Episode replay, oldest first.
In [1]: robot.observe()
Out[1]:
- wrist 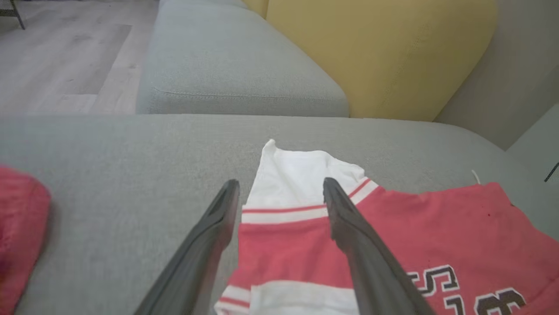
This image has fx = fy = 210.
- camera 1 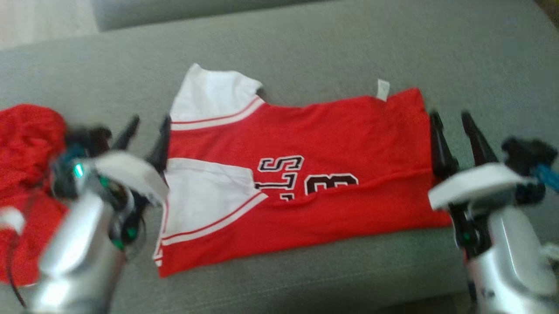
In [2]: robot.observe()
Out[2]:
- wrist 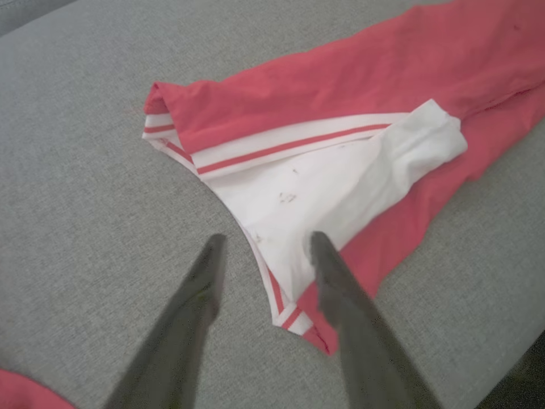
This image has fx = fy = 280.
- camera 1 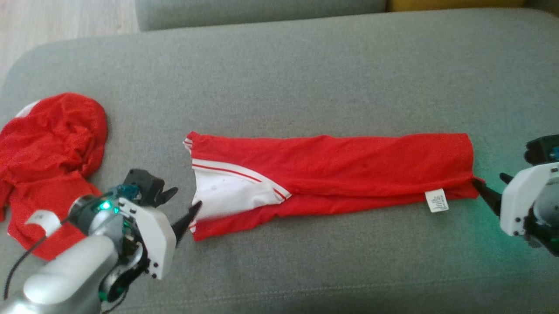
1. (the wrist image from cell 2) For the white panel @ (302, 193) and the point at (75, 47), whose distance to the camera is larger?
the point at (75, 47)
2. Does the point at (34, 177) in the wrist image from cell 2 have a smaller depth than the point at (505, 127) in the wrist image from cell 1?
yep
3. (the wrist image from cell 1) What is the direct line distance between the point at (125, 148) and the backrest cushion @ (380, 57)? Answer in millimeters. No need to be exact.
623 millimeters
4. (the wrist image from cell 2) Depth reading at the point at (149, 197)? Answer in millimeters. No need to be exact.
167 millimeters
